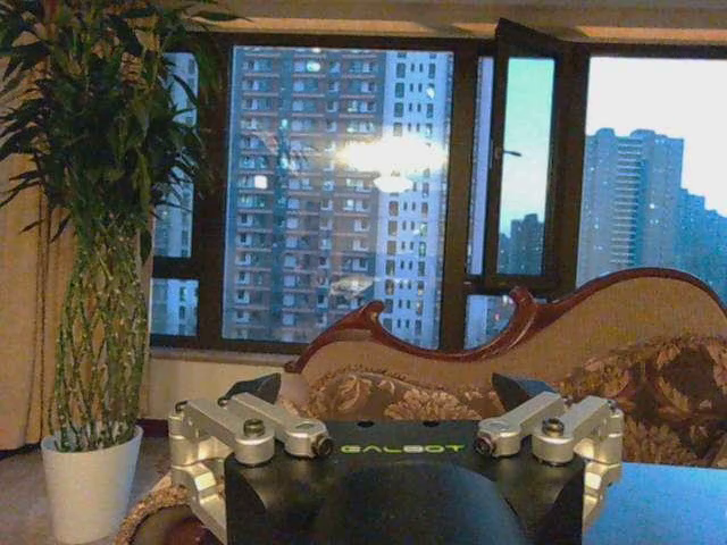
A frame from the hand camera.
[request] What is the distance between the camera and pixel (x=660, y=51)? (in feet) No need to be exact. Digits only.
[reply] 8
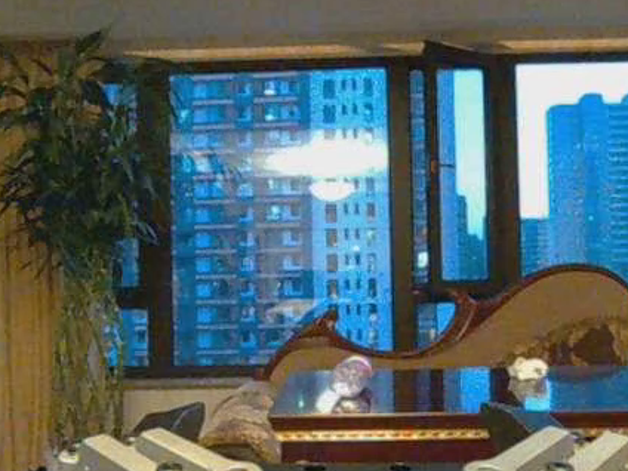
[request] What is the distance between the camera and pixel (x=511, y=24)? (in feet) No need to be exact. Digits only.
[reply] 9
